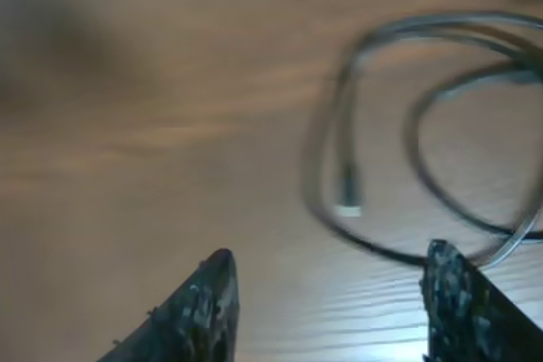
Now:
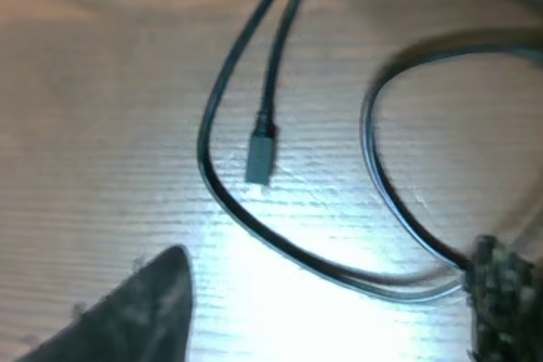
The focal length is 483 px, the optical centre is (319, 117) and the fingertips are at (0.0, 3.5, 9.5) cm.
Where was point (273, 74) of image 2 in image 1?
[348, 134]
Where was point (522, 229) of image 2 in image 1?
[542, 200]
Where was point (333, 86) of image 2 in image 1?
[386, 132]
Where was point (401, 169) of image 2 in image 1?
[446, 176]
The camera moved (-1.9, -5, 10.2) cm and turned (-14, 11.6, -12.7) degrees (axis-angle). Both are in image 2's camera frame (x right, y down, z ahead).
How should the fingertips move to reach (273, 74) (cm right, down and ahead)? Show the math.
Same point in image 1: (348, 134)
Lens distortion: small
Without the rotation = (348, 134) rotated by (14, -11.6, 12.7) degrees = (258, 10)
Disparity in y = 10 - 74 = -64 px
Pixels from centre = 10 - 117 = -107 px
Depth = (focal length * move down - pixels from centre * move ahead) / disparity = (483 * (-5) - (-107) * 10.2) / (-64) = (-2415 - (-1091.4)) / (-64) = -1323.6 / (-64) = 20.7 cm
Right of the camera = (x - centre x) * depth / focal length = (273 - 319) * 20.7 / 483 = -2.0 cm
Down from the camera = (y - centre y) * depth / focal length = (74 - 117) * 20.7 / 483 = -1.8 cm
Offset = (right, down, depth) - fingertips = (-2.0, -1.8, 20.7) - (0.0, 3.5, 9.5) = (-2.0, -5.3, 11.2) cm
Is that point where the fingertips would close? no
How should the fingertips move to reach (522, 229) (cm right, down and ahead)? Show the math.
Same point in image 1: (542, 200)
Lens distortion: small
Without the rotation = (542, 200) rotated by (14, -11.6, 12.7) degrees = (420, 113)
Disparity in y = 113 - 229 = -116 px
Pixels from centre = 113 - 117 = -4 px
Depth = (focal length * move down - pixels from centre * move ahead) / disparity = (483 * (-5) - (-4) * 10.2) / (-116) = (-2415 - (-40.8)) / (-116) = -2374.2 / (-116) = 20.5 cm
Right of the camera = (x - centre x) * depth / focal length = (522 - 319) * 20.5 / 483 = 8.6 cm
Down from the camera = (y - centre y) * depth / focal length = (229 - 117) * 20.5 / 483 = 4.8 cm
Offset = (right, down, depth) - fingertips = (8.6, 4.8, 20.5) - (0.0, 3.5, 9.5) = (8.6, 1.3, 11.0) cm
Is that point where the fingertips would close? no
